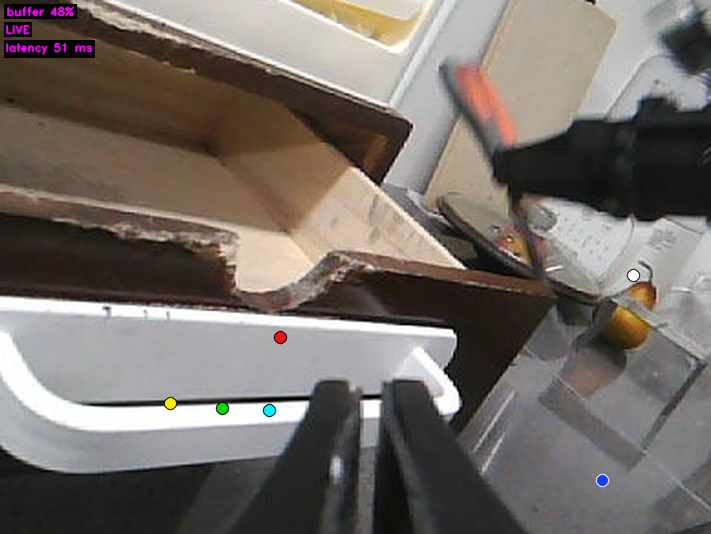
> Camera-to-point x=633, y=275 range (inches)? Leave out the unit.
51.9
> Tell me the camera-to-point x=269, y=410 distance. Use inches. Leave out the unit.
10.3
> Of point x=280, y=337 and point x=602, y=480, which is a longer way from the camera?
point x=602, y=480
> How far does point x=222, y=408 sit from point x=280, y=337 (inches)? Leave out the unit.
1.8
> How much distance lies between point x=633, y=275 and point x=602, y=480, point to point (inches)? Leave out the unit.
24.6
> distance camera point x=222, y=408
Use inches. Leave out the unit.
9.8
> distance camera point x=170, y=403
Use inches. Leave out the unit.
10.8
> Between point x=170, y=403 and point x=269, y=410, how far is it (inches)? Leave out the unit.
1.3
